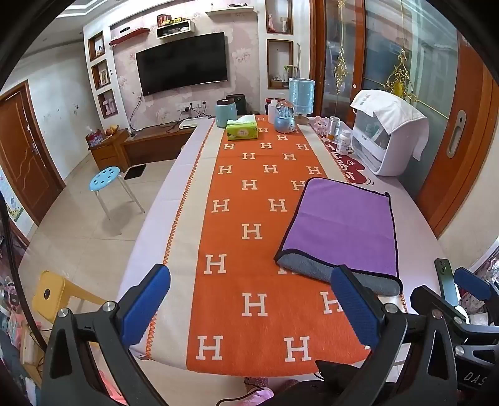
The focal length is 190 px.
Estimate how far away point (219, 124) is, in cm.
90.2
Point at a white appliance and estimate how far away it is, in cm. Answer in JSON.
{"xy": [390, 130], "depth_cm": 43.5}
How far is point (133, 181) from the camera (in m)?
1.953
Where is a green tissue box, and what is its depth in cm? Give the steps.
Location: (243, 129)
Edges: (225, 128), (257, 126)
Span in pixels = √((257 − 225)² + (128 − 126)²) = 32 px
Physical span ≈ 13.1 cm
Distance = focal length × physical span ÷ span in pixels = 190 × 13.1 ÷ 32 = 77.8 cm
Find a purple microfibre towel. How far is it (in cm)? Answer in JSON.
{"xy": [340, 223], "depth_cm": 44.3}
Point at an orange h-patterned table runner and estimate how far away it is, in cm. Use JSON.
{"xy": [260, 319], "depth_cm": 30.1}
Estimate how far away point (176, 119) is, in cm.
219.5
